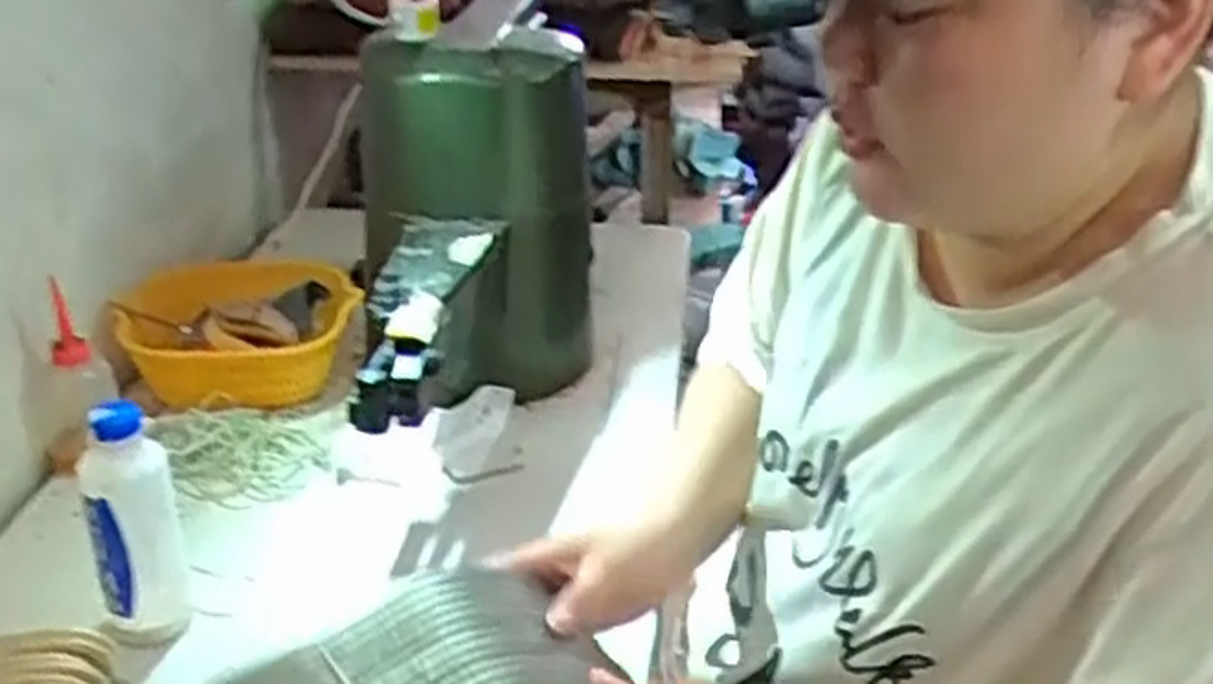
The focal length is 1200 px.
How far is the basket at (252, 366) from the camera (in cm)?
115.2
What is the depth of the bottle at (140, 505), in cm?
81.2
